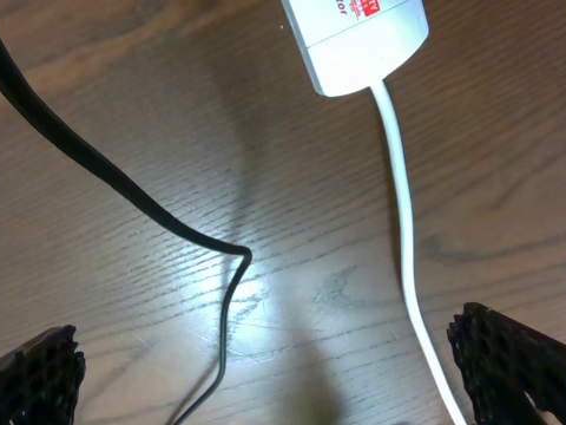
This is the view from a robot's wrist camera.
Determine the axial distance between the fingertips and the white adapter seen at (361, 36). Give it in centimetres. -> 13.9
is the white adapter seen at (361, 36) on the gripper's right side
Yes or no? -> Yes
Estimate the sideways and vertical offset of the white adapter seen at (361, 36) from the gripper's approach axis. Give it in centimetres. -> right 5.4, up 7.2
